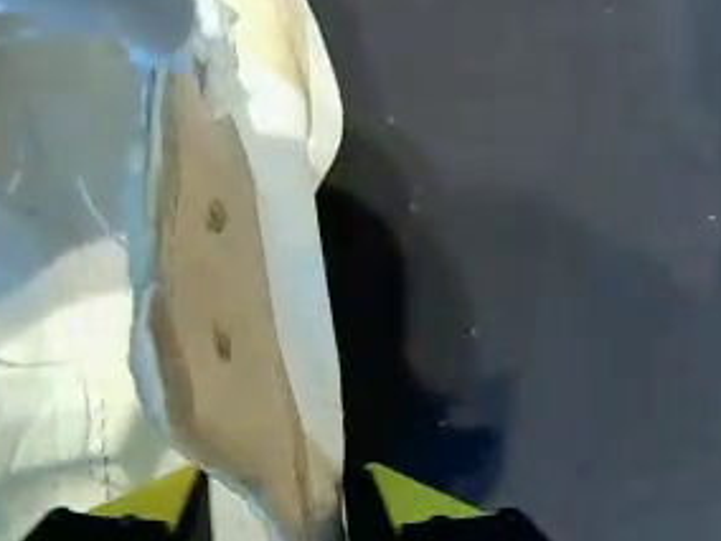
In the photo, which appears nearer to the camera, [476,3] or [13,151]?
[13,151]

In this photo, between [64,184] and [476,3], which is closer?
[64,184]

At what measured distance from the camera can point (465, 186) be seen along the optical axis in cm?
16.4

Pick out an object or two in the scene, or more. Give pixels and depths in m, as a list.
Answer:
- shoe [1, 308]: 0.139 m

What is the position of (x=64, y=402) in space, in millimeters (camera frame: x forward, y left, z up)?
(141, 89, -41)

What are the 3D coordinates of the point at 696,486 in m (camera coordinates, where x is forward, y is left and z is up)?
(0.181, -0.146, -0.089)

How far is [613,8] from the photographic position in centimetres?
16.8

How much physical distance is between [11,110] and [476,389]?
17.2cm

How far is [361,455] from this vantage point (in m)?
0.164

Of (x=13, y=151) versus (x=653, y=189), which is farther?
(x=653, y=189)

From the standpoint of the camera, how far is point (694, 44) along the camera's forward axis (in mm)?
173

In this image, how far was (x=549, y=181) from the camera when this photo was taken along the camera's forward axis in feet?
0.547

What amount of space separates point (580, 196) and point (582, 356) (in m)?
0.053

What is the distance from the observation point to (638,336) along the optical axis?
173mm

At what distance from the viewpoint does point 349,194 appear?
0.522ft

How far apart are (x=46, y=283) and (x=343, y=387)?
9.7 centimetres

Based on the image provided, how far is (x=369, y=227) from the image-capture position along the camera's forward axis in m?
0.161

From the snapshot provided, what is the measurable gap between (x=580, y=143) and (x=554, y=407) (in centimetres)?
8.9
